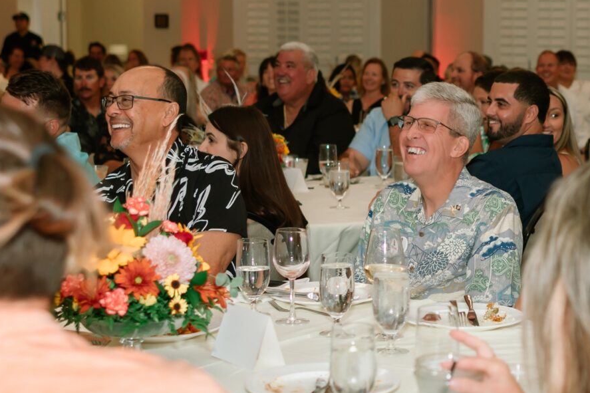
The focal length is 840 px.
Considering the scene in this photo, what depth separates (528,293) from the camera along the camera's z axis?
1.09 meters

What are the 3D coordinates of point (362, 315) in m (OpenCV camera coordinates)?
(0.18, 0.32, 2.22)

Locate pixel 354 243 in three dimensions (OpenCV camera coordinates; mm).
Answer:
(280, 220, 3973)

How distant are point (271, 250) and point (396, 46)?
8360mm

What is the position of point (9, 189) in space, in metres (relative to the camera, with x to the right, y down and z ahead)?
(-0.30, -0.01, 0.89)

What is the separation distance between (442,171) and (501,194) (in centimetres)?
22

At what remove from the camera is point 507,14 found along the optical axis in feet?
34.5

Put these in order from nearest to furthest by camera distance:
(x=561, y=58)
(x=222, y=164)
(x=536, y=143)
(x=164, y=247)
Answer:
(x=164, y=247)
(x=222, y=164)
(x=536, y=143)
(x=561, y=58)

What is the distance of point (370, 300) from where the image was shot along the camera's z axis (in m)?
2.34

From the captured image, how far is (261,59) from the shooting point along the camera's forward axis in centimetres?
1152

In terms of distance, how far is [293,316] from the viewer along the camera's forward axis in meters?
2.20

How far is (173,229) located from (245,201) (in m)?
1.56

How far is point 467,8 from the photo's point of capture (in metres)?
10.7

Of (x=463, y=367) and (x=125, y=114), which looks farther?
(x=125, y=114)

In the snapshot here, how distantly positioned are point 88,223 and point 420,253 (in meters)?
1.95

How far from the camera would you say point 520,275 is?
2.69m

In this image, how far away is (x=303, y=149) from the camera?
618 centimetres

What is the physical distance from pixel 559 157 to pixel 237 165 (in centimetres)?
172

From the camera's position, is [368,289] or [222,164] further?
[222,164]

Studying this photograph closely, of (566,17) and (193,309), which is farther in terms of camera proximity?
(566,17)

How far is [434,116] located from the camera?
114 inches

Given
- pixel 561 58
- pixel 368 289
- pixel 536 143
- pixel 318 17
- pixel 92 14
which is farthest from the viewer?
pixel 92 14

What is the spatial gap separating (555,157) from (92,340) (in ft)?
9.00
